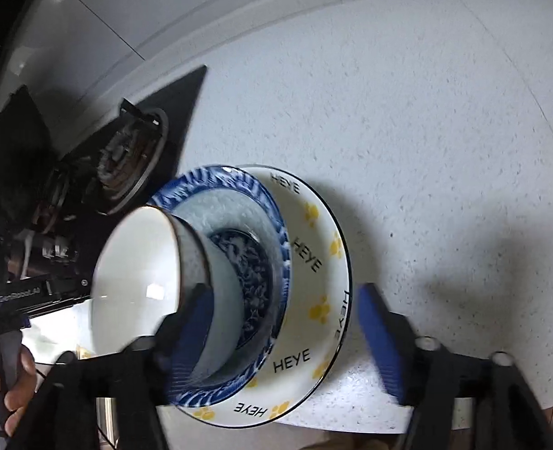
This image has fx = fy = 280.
[request] checking depth order, the surface at (186, 319) or the surface at (426, 21) nearer the camera?
a. the surface at (186, 319)
b. the surface at (426, 21)
[reply] a
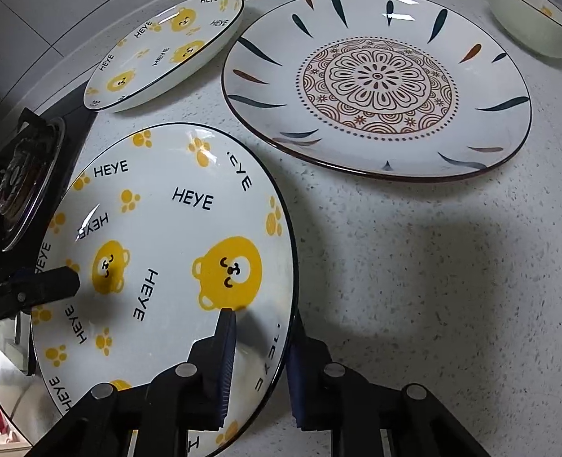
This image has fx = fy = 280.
[request] checking depth order, the surface at (201, 390) or the surface at (304, 283) nearer the camera?
a. the surface at (304, 283)
b. the surface at (201, 390)
[reply] b
